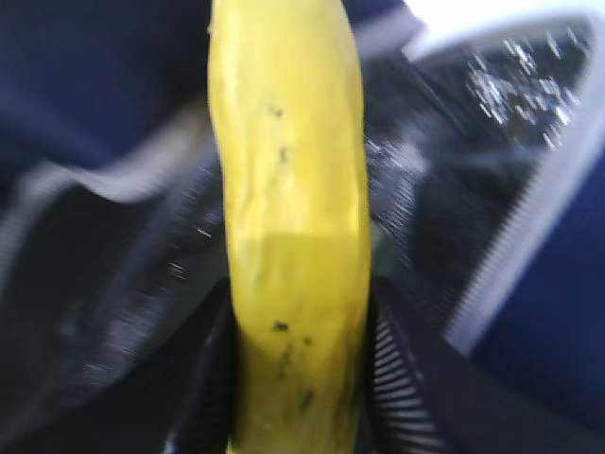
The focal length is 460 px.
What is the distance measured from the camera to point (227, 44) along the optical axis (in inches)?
3.53

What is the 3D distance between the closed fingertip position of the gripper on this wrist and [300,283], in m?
0.03

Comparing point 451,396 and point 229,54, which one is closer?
point 451,396

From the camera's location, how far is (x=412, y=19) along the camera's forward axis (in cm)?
31.3

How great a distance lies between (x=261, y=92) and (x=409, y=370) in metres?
0.06

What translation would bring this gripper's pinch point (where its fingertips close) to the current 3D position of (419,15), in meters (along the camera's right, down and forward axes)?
(0.078, -0.155, 0.191)

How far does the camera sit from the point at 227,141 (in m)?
0.09

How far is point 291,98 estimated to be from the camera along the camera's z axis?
8.8 cm

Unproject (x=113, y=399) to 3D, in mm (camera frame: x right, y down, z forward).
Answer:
(-28, 28, 69)

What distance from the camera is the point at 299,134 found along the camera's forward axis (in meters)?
0.09

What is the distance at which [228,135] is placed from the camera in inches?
3.54

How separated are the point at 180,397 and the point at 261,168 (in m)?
0.04

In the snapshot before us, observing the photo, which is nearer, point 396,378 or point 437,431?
point 437,431

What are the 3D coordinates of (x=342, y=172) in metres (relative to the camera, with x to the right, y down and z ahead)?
(0.008, -0.007, 0.092)

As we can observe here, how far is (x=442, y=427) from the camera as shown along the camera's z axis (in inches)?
2.39

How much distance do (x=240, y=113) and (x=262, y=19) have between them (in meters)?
0.02

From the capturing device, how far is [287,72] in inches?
3.49

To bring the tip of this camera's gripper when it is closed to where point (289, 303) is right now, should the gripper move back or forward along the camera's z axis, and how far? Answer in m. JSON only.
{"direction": "back", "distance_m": 0.032}

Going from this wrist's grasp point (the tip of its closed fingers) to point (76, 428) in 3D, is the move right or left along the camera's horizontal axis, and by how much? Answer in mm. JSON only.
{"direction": "left", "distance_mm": 28}

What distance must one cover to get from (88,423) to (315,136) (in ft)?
0.19

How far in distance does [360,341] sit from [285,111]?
0.05 meters

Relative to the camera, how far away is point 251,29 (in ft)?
0.29

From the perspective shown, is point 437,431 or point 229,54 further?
point 229,54

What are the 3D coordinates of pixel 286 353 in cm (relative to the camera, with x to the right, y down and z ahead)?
(-0.3, 2.8, 9.0)
